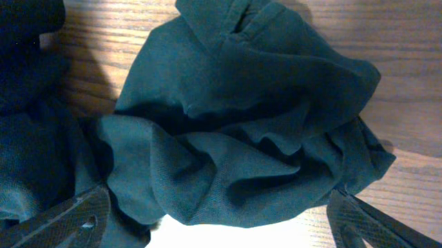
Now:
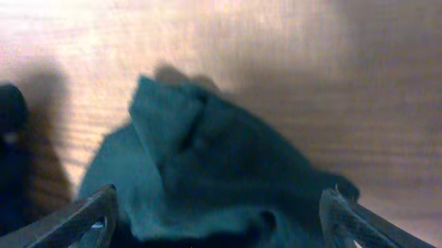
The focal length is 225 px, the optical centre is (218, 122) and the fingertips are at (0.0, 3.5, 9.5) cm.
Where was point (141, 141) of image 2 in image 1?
[192, 29]
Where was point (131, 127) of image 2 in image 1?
[180, 18]
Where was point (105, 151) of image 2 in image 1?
[152, 43]
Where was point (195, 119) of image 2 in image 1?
[244, 8]
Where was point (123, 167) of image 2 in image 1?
[171, 59]
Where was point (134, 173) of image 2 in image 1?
[182, 63]
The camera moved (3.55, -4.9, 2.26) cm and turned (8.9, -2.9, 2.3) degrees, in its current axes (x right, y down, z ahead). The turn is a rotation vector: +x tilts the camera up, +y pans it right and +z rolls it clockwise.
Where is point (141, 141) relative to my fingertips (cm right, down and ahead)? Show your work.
Same point in image 1: (192, 29)
Lens distortion: small
Corrected for the turn = (192, 29) rotated by (-8.9, 2.9, -2.3) degrees = (202, 69)
Shift in y = 69 - 141 = -72 px
Pixels from centre = 69 - 122 = -53 px
Depth = (focal length * move down - pixels from centre * move ahead) / shift = (225 * (-4.9) - (-53) * 2.26) / (-72) = (-1102.5 - (-119.78)) / (-72) = -982.72 / (-72) = 13.6 cm
Right of the camera = (x - centre x) * depth / focal length = (141 - 218) * 13.6 / 225 = -4.7 cm
Down from the camera = (y - centre y) * depth / focal length = (141 - 122) * 13.6 / 225 = 1.1 cm
Offset = (right, down, depth) - fingertips = (-4.7, 1.1, 13.6) - (0.0, 3.5, 9.5) = (-4.7, -2.4, 4.1) cm
Would closing now pinch that exact spot? no
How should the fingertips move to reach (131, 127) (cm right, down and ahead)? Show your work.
Same point in image 1: (180, 18)
Lens distortion: small
Corrected for the turn = (180, 18) rotated by (-8.9, 2.9, -2.3) degrees = (190, 60)
Shift in y = 60 - 127 = -67 px
Pixels from centre = 60 - 122 = -62 px
Depth = (focal length * move down - pixels from centre * move ahead) / shift = (225 * (-4.9) - (-62) * 2.26) / (-67) = (-1102.5 - (-140.12)) / (-67) = -962.38 / (-67) = 14.4 cm
Right of the camera = (x - centre x) * depth / focal length = (131 - 218) * 14.4 / 225 = -5.6 cm
Down from the camera = (y - centre y) * depth / focal length = (127 - 122) * 14.4 / 225 = 0.3 cm
Offset = (right, down, depth) - fingertips = (-5.6, 0.3, 14.4) - (0.0, 3.5, 9.5) = (-5.6, -3.2, 4.9) cm
Would closing now pinch that exact spot? no
